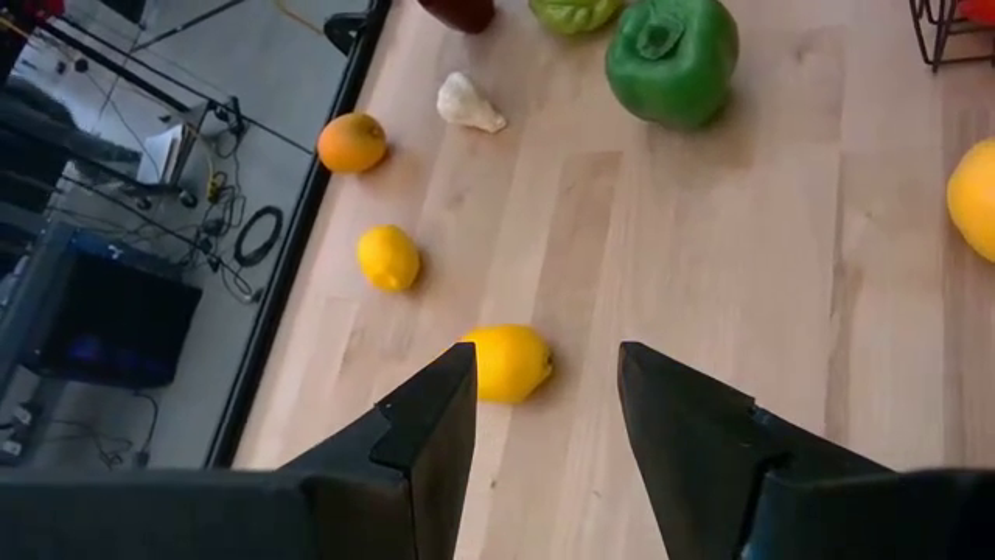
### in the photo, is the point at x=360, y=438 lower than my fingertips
yes

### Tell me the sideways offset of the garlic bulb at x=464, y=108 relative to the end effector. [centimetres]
left by 4.5 centimetres

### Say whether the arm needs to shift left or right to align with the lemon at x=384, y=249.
left

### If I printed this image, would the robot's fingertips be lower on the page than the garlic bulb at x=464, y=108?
yes

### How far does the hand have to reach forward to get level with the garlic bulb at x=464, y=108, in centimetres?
37.9 centimetres

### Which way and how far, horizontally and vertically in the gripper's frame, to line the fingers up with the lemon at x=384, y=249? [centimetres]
left by 10.9 centimetres, down by 6.0 centimetres

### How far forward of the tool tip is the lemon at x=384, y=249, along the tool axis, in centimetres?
30.9 centimetres

